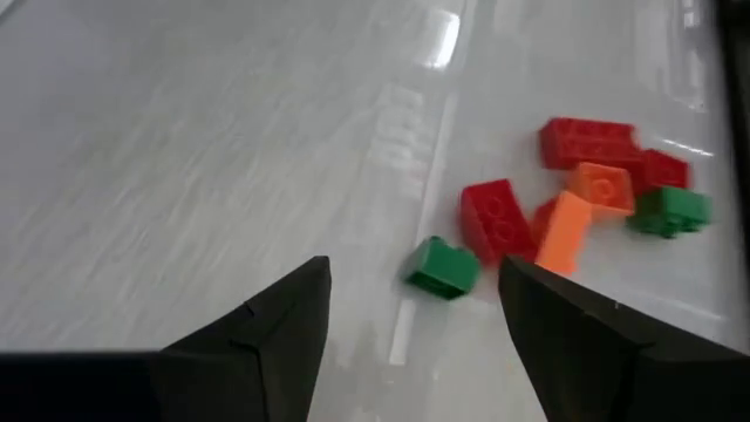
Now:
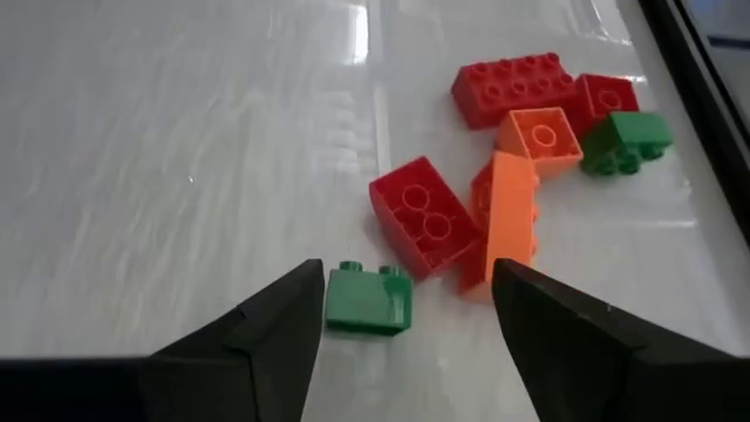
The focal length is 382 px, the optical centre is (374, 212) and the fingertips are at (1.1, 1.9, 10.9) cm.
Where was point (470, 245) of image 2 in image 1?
[526, 252]
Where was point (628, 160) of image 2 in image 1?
[668, 226]
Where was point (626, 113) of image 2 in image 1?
[678, 189]
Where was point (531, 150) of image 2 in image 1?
[591, 196]
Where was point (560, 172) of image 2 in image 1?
[610, 220]
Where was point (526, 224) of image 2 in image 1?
[572, 250]
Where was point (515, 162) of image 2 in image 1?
[576, 202]
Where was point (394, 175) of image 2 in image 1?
[482, 186]
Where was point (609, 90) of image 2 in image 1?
[669, 167]
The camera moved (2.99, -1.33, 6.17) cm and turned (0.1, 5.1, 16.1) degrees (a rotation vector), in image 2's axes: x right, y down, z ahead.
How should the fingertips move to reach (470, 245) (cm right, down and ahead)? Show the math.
Match in image 1: (526, 252)
Lens distortion: small
Corrected for the turn = (526, 252) rotated by (-0.1, -5.1, -16.1) degrees = (493, 214)
Disparity in y = 214 - 245 = -31 px
Pixels from centre = 214 - 212 = 2 px
Depth = (focal length × move down - pixels from centre × move ahead) / disparity = (382 × (-1.33) - 2 × 6.17) / (-31) = (-508.06 - 12.34) / (-31) = -520.4 / (-31) = 16.8 cm
Right of the camera = (x - centre x) × depth / focal length = (470 - 374) × 16.8 / 382 = 4.2 cm
Down from the camera = (y - centre y) × depth / focal length = (245 - 212) × 16.8 / 382 = 1.5 cm
Offset = (right, down, depth) - fingertips = (4.2, 1.5, 16.8) - (1.1, 1.9, 10.9) = (3.1, -0.4, 5.9) cm
Between the fingers? no
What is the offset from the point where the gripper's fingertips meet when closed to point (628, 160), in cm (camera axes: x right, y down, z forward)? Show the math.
Match in image 1: (668, 226)
Lens distortion: small, but the shift is too small to rely on once the turn is undone
Depth by eye ≈ 20.6 cm
Right of the camera ≈ 13.9 cm
Down from the camera ≈ -2.9 cm
Offset = (right, down, depth) - fingertips = (13.9, -2.9, 20.6) - (1.1, 1.9, 10.9) = (12.8, -4.8, 9.7) cm
Between the fingers? no
